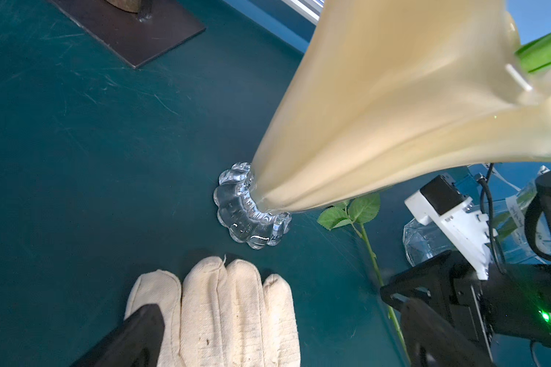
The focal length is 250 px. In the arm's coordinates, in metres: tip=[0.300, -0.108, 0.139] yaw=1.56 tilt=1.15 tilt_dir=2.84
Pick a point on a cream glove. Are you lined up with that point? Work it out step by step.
Cream glove: at (225, 308)
Going straight down, the gripper lands at: (194, 320)
Offset right in the image ≈ 0.021 m
Offset up in the image ≈ 0.007 m
Image right, in the arm's axes = (cos(yaw), sin(yaw)) = (cos(1.56), sin(1.56)) = (0.011, 1.000)
Image up, in the arm's axes = (-sin(yaw), cos(yaw)) = (-1.000, 0.011)
Move = offset right × image right + offset up × image up = 0.021 × (0.011, 1.000) + 0.007 × (-1.000, 0.011) = (-0.007, 0.021) m
New position = tip + move = (0.300, -0.108) + (-0.007, 0.021) = (0.293, -0.087) m
Distance to move = √((-0.007)² + 0.021²) = 0.022 m
Lined up (within 0.02 m)? 0.022 ≥ 0.02, so no
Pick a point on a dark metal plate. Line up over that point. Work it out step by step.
Dark metal plate: at (100, 4)
Going straight down, the gripper lands at: (194, 320)
Offset right in the image ≈ -0.151 m
Offset up in the image ≈ 0.264 m
Image right, in the arm's axes = (cos(yaw), sin(yaw)) = (cos(1.56), sin(1.56)) = (0.011, 1.000)
Image up, in the arm's axes = (-sin(yaw), cos(yaw)) = (-1.000, 0.011)
Move = offset right × image right + offset up × image up = -0.151 × (0.011, 1.000) + 0.264 × (-1.000, 0.011) = (-0.266, -0.148) m
New position = tip + move = (0.300, -0.108) + (-0.266, -0.148) = (0.034, -0.256) m
Distance to move = √((-0.266)² + (-0.148)²) = 0.304 m
Lined up to begin with (within 0.02 m)? 0.304 ≥ 0.02, so no
